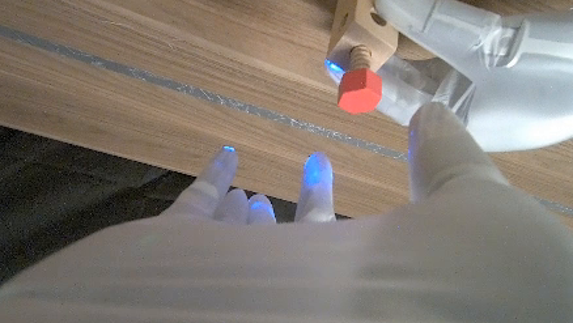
The distance from the camera to the block at 363,0 is 6.8 in.
From the lens, the screw at 357,88 is about 6.6 in away.
The z-distance from the camera to point 221,128 is 18.0 in.
The direct distance between the screw at 357,88 and the block at 363,0 works out to 1.8 in.
The straight-line distance between point 26,93 and point 221,128 is 11.0 in.
